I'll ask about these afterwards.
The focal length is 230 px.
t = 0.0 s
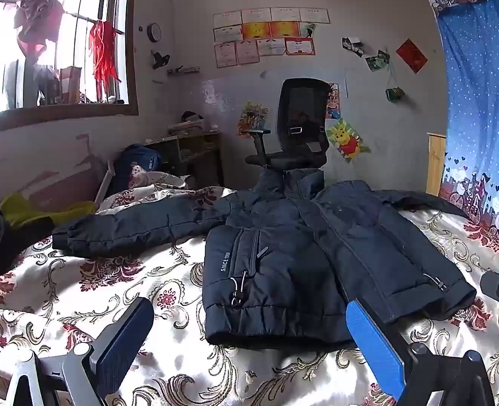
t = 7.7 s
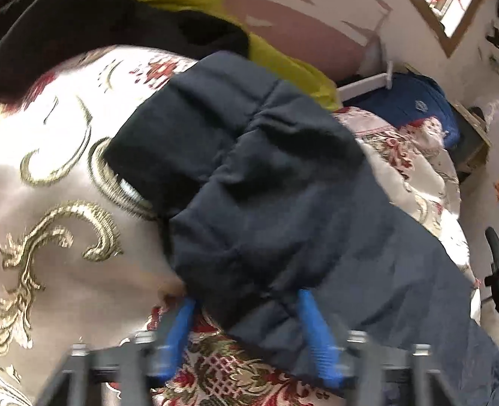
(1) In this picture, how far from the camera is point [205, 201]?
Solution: 10.6cm
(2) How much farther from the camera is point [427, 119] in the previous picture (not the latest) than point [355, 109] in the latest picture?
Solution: 148.8cm
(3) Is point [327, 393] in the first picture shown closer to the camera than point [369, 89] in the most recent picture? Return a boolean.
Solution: True
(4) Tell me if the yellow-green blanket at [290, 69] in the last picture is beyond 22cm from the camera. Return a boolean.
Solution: True
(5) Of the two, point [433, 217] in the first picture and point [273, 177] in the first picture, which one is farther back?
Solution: Point [273, 177] in the first picture
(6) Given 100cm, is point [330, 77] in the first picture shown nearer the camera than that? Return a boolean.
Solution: False
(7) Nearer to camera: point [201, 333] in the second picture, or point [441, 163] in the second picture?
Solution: Point [201, 333] in the second picture
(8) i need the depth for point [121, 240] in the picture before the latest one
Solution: 48.6cm
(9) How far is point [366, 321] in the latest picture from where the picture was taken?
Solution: 10.6cm
